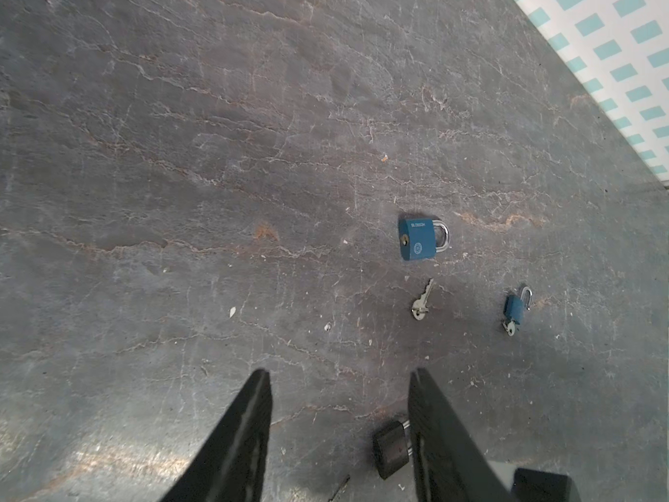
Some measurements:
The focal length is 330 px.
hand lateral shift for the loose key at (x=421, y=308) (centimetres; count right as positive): 9
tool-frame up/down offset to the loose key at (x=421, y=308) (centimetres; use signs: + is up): -15
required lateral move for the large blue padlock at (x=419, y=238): right
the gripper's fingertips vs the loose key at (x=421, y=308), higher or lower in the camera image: lower
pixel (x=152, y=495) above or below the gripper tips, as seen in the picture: below
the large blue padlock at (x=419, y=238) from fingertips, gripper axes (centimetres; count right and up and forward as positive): (8, -8, 21)
